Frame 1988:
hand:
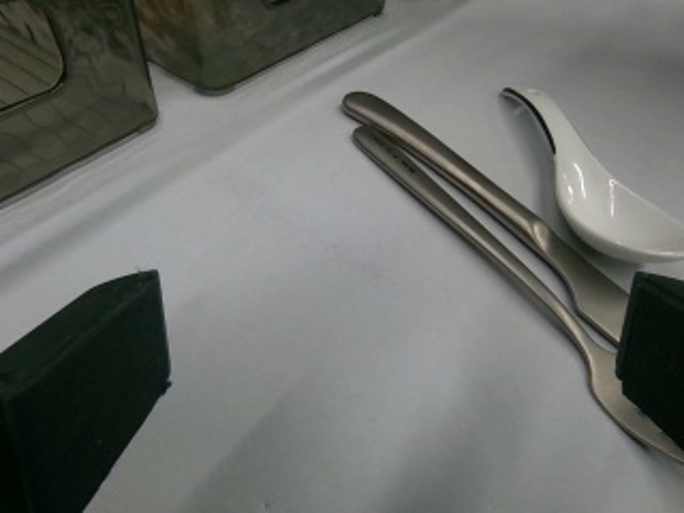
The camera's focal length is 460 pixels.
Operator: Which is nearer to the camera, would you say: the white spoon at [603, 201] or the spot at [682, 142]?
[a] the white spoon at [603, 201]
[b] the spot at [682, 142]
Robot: [a] the white spoon at [603, 201]
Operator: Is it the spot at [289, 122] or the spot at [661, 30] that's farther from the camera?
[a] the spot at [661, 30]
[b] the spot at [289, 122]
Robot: [a] the spot at [661, 30]
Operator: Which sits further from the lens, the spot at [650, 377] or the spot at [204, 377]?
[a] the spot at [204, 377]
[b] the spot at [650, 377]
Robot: [a] the spot at [204, 377]
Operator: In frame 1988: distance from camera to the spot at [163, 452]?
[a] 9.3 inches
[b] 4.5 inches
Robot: [b] 4.5 inches
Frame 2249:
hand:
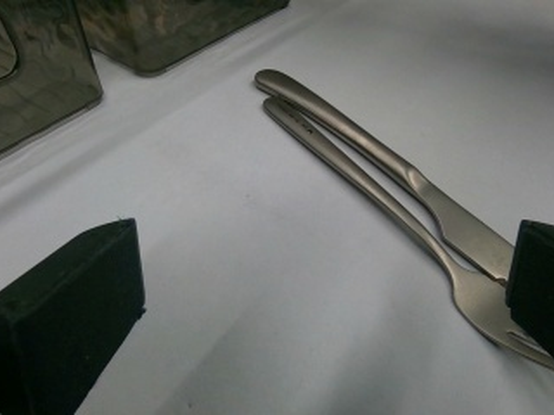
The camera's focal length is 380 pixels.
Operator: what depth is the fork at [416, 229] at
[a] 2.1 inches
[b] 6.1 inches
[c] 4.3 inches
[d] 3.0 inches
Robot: [b] 6.1 inches
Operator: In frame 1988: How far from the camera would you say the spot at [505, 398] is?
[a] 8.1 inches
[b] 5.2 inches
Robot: [b] 5.2 inches
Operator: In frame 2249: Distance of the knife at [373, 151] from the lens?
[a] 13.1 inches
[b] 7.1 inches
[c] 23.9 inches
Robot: [b] 7.1 inches
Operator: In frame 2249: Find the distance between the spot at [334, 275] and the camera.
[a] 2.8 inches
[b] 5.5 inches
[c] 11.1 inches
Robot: [b] 5.5 inches
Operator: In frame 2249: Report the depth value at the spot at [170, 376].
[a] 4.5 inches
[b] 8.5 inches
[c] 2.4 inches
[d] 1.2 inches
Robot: [a] 4.5 inches
